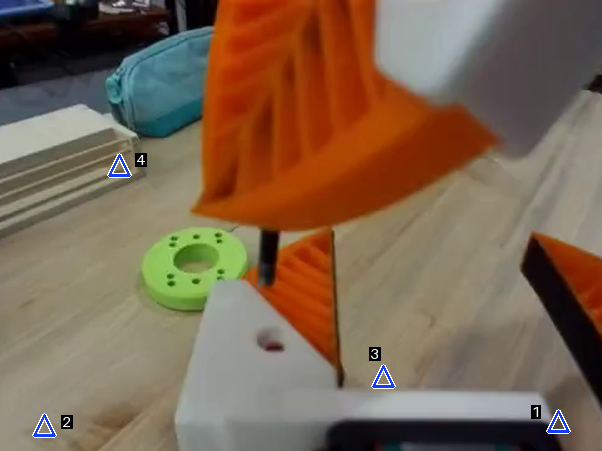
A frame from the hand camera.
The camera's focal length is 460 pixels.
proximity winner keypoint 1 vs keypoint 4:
keypoint 1
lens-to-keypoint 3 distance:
12.9 inches
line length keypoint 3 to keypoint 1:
4.8 inches
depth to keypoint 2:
11.6 inches
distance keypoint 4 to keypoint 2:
11.7 inches
